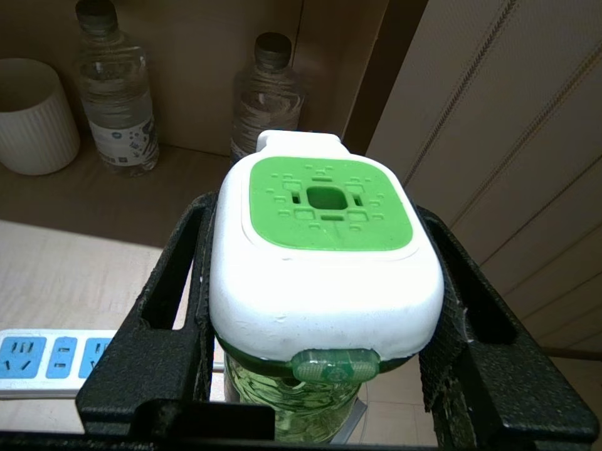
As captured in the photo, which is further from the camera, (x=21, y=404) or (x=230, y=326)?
(x=21, y=404)

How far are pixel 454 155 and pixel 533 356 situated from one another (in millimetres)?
551

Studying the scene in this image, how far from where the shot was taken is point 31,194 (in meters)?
0.446

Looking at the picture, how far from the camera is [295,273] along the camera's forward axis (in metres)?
0.071

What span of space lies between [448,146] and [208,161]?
32.9 centimetres

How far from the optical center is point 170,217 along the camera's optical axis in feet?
1.502

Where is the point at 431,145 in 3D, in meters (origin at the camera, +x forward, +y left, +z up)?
(0.571, -0.179, 0.111)

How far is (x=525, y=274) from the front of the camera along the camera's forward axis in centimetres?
85.8

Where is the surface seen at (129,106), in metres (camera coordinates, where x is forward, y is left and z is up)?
(0.404, 0.176, 0.122)

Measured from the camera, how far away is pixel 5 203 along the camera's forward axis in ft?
1.425

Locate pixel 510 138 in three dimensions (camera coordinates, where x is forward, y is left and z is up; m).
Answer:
(0.551, -0.277, 0.116)

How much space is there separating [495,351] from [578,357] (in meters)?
1.487

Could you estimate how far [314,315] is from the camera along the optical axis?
0.069m

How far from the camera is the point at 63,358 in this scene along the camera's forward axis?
0.325m

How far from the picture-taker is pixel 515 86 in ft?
1.595

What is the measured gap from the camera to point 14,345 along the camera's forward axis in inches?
12.75

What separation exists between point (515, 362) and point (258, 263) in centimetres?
4.9

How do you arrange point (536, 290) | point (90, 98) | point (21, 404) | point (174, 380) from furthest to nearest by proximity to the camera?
point (536, 290) → point (90, 98) → point (21, 404) → point (174, 380)

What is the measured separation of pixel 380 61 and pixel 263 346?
186mm

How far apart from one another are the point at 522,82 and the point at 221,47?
1.133ft

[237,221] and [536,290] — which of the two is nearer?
[237,221]

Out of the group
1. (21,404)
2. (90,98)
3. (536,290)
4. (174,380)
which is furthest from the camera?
(536,290)

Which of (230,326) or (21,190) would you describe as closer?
(230,326)
